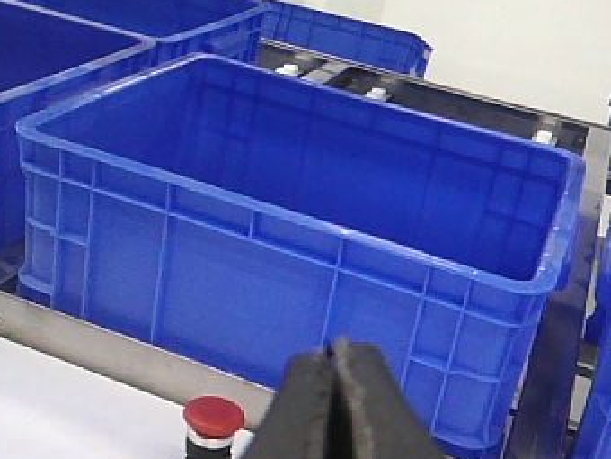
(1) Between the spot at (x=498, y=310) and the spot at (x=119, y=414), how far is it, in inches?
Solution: About 11.5 in.
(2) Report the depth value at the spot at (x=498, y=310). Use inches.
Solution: I'd say 23.6 in.
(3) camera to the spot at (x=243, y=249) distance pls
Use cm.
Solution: The depth is 65.7 cm.
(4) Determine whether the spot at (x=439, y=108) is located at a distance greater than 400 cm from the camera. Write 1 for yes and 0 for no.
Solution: 0
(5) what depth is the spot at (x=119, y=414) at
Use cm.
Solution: It's roughly 67.8 cm from the lens.
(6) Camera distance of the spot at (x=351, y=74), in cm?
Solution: It's 155.9 cm away.
